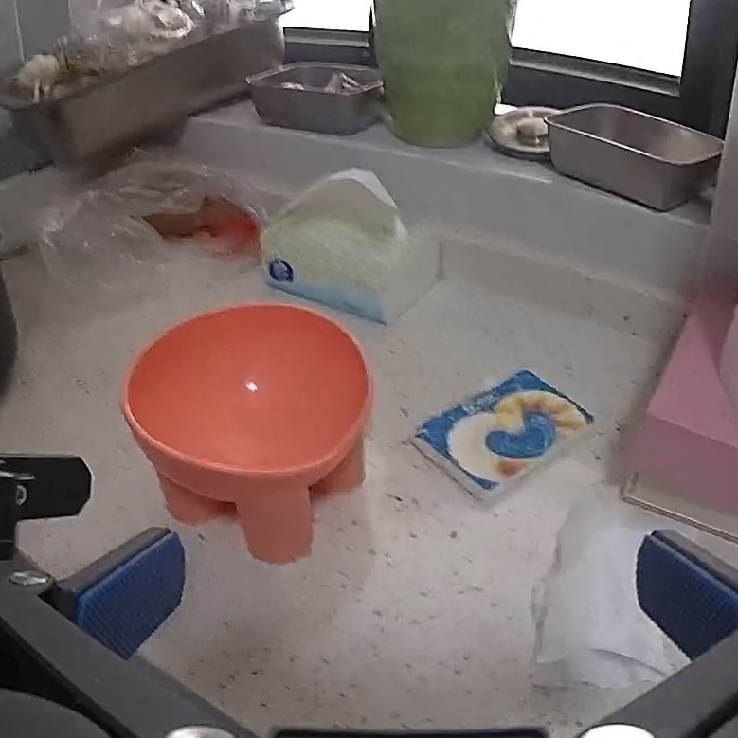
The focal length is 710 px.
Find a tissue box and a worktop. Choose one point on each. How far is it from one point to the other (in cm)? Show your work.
Tissue box: pixel (351, 258), depth ≈ 54.4 cm
Worktop: pixel (456, 589), depth ≈ 36.0 cm
Difference across the image ≈ 21.8 cm
Depth difference = 54.4 - 36.0 = 18.4 cm
Straight-line distance = √(difference across the image² + depth difference²) = √(21.8² + 18.4²) = 28.5 cm
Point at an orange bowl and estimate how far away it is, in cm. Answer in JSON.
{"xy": [247, 390], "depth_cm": 40.5}
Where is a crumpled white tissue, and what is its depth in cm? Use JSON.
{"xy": [598, 608], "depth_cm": 33.1}
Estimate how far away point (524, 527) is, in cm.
39.3
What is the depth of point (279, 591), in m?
0.36
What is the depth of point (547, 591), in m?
0.35
